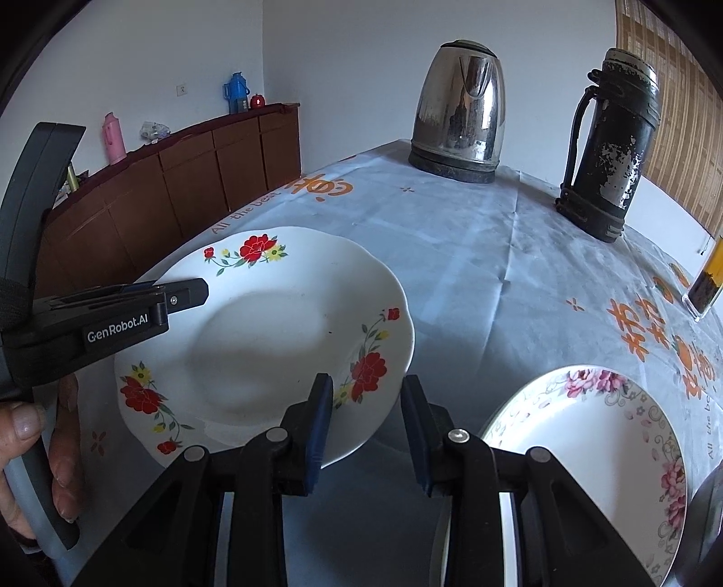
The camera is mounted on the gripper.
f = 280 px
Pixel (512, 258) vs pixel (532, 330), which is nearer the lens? pixel (532, 330)
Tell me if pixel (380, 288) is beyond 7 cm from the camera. yes
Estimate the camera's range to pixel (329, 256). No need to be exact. approximately 19 cm
